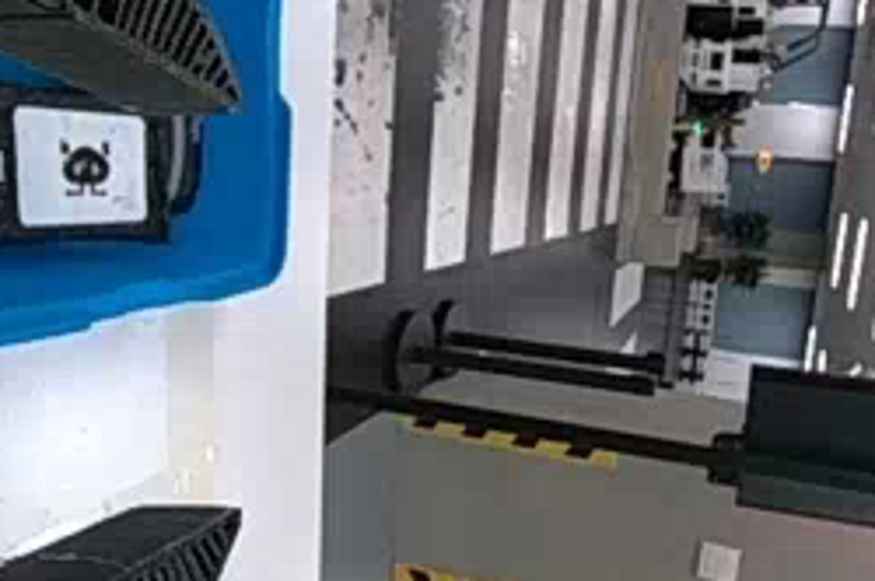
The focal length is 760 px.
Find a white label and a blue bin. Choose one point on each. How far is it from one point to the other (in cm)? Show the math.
White label: at (82, 148), depth ≈ 37.7 cm
Blue bin: at (8, 295), depth ≈ 33.6 cm
Difference in the image plane ≈ 7.5 cm
Depth difference = 37.7 − 33.6 = 4.1 cm
Distance = √(difference in the image plane² + depth difference²) = √(7.5² + 4.1²) = 8.5 cm
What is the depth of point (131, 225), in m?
0.412
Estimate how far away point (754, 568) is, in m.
2.439
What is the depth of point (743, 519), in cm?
242.6
